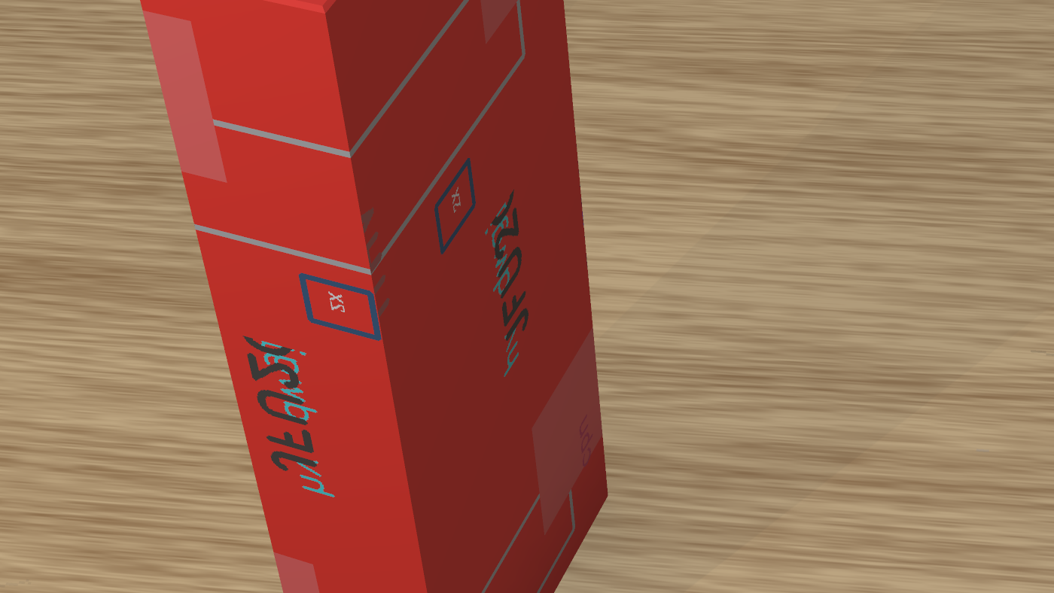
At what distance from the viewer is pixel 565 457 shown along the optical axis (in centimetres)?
53.5

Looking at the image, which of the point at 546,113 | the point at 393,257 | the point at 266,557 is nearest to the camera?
the point at 393,257

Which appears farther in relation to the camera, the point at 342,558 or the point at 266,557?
the point at 266,557

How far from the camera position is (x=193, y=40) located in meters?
0.39

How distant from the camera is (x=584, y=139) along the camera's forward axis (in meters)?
0.67

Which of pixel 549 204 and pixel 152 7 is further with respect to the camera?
pixel 549 204

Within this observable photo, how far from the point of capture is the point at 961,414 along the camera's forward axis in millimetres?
581

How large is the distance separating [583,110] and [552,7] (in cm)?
21.4

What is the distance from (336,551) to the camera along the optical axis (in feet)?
1.58

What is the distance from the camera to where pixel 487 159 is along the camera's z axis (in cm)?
45.2

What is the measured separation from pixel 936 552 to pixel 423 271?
0.17 m

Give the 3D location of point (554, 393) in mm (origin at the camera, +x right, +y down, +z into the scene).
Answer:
(6, 21, 518)

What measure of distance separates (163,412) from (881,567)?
0.611 feet

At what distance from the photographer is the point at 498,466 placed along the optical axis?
496mm

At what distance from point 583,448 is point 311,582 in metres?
0.08

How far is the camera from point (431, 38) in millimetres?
416

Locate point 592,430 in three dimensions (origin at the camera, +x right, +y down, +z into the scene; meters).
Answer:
(0.015, 0.031, 0.548)

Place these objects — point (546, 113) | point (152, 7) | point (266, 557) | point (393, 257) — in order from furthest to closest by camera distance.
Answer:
point (266, 557)
point (546, 113)
point (393, 257)
point (152, 7)

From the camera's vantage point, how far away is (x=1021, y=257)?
619 mm

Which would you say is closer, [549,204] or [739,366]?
[549,204]

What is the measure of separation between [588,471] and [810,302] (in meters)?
0.09

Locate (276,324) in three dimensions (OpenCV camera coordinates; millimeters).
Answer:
(-46, 5, 437)

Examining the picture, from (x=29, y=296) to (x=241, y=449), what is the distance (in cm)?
8.8
